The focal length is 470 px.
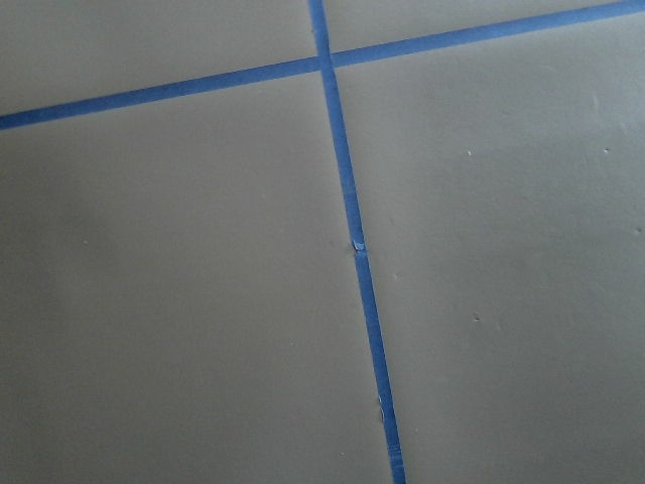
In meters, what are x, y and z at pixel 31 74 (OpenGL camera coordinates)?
(-0.207, 0.121, -0.331)

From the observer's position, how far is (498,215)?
34.5 cm

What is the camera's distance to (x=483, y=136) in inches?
13.34

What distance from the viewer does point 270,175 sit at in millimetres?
340

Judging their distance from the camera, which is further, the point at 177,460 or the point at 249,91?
the point at 177,460

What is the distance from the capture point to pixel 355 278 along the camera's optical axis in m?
0.35

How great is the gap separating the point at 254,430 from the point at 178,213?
17.4 cm

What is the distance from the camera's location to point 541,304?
1.154 feet

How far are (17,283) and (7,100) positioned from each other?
0.13 meters

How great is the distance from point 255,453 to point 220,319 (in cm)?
10.8

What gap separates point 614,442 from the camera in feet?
1.19

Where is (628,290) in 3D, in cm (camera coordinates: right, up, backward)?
(23.0, -3.5, -35.1)

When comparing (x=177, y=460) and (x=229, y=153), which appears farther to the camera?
(x=177, y=460)

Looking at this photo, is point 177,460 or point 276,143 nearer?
point 276,143

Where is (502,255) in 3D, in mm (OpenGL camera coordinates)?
(133, -8, -348)

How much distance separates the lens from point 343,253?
34.6 cm

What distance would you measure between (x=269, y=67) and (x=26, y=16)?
174 mm

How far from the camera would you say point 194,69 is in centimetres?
33.2

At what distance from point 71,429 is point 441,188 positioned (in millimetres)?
333

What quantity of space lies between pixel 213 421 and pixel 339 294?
0.14 metres

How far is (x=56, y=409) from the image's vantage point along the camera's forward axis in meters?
0.35
